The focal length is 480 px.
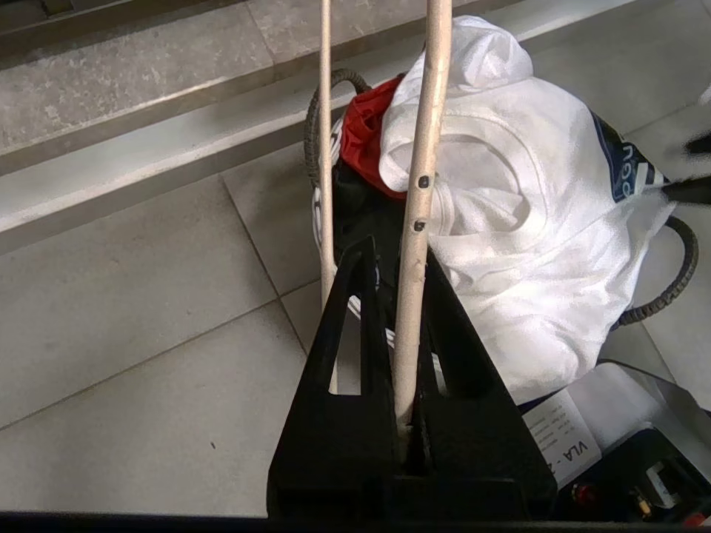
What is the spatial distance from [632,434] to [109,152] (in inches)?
31.02

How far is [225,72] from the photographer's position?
0.579m

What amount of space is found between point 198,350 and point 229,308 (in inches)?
3.35

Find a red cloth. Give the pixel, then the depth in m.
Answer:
[366,134], 0.533 m

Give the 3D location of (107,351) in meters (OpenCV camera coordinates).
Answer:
(-0.395, 0.134, 0.746)

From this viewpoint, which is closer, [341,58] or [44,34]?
[44,34]

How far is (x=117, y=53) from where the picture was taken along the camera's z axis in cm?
55.0

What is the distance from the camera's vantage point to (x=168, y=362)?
76.4 centimetres

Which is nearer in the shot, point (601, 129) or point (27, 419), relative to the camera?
point (601, 129)

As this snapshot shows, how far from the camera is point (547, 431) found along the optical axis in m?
0.597

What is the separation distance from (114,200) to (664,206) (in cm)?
74.8

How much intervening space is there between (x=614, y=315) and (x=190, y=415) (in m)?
0.619

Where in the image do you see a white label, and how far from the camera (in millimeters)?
(573, 445), 602 millimeters

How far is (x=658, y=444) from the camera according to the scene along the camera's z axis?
24.65 inches

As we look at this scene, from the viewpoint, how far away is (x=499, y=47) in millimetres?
503

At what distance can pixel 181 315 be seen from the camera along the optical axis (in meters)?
0.780

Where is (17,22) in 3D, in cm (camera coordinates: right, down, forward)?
(-34.7, -25.0, 48.2)

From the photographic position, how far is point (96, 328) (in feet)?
2.456

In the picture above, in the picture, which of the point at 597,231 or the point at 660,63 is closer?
the point at 597,231
